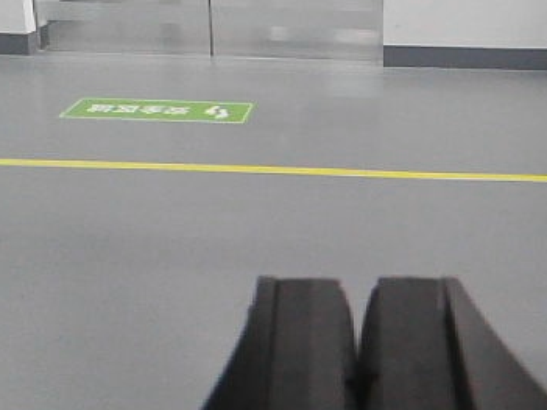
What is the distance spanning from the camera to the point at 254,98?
130.72 inches

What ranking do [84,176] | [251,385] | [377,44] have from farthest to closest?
1. [377,44]
2. [84,176]
3. [251,385]

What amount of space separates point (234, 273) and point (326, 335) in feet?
6.221

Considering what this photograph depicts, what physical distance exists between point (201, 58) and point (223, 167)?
4.983ft

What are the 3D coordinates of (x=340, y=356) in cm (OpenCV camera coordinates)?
(0.9, 2.0, 10.6)

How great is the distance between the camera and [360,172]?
2.558 metres

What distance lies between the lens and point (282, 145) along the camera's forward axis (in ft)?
9.190

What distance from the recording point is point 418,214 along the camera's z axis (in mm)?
2272

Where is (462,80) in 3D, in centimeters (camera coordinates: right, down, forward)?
(90.1, -59.3, 355.2)

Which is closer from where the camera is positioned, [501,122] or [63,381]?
[63,381]

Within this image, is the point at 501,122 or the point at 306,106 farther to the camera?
the point at 306,106

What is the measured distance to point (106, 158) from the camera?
273.1cm

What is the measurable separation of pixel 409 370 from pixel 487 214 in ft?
7.399

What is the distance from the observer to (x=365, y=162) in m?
2.649

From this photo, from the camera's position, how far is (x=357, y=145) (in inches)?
109.75

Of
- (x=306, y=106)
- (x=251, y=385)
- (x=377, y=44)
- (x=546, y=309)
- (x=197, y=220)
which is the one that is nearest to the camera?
(x=251, y=385)

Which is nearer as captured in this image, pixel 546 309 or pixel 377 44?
pixel 546 309

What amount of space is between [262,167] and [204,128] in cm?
46.0

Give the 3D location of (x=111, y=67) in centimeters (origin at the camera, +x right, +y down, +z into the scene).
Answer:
(-79.4, -68.0, 383.1)

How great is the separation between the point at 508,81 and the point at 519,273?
1812mm

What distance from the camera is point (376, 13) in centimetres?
380.2

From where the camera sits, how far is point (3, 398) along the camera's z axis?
1606 mm

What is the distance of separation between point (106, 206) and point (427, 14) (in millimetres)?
2096
